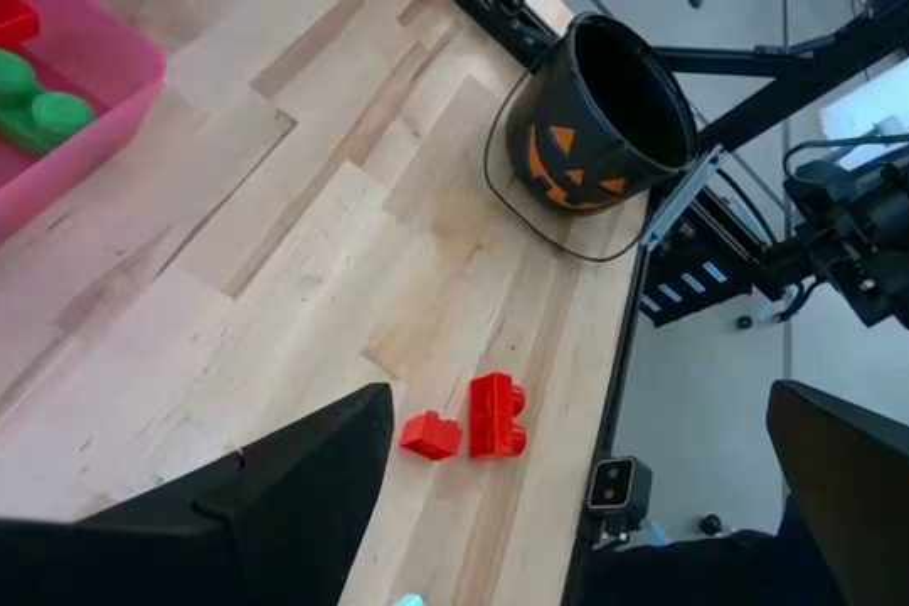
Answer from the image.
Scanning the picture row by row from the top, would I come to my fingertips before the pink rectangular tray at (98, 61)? no
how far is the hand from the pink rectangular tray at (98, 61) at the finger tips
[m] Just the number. 0.386
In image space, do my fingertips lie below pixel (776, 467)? no
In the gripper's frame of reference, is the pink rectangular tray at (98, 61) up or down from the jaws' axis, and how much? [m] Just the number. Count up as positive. 0.084
